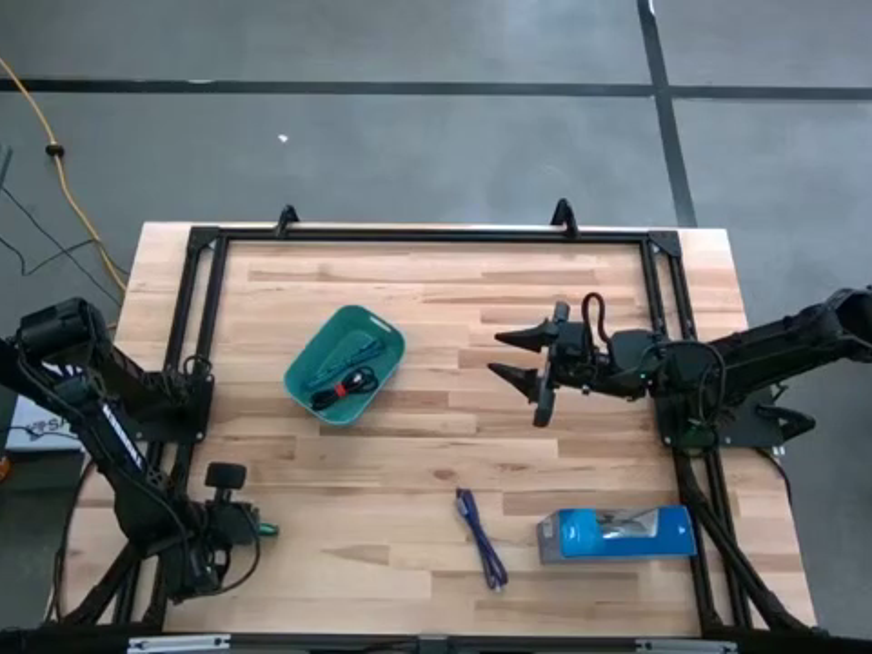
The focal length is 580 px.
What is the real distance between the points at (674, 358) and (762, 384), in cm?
17.0
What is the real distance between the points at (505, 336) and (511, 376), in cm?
6.3
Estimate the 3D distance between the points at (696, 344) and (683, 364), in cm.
3.2
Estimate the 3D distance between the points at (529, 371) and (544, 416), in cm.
6.6
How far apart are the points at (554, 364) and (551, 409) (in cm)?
8.5
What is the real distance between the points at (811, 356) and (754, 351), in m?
0.116
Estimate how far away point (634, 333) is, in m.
0.721
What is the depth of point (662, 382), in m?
0.748
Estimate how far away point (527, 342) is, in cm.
84.5
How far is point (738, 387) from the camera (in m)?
0.868
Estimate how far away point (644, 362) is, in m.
0.703
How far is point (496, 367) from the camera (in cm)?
81.2
